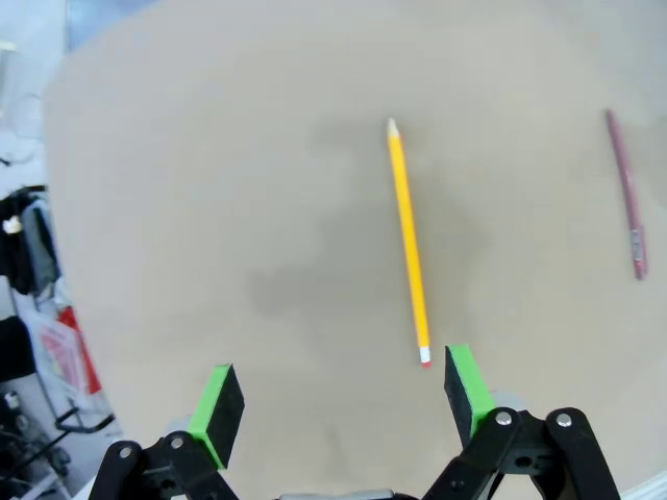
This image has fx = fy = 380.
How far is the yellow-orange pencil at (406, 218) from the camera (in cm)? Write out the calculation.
True span ≈ 18.5 cm
Edge pixels: (391, 117), (428, 366)
Span in pixels = √((428 - 391)² + (366 - 117)²) = 252 px
Distance = focal length × true span / span in pixels = 380 × 18.5 / 252 = 27.9 cm
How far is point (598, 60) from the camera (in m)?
0.22
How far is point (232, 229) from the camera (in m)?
0.28
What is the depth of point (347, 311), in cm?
28.0
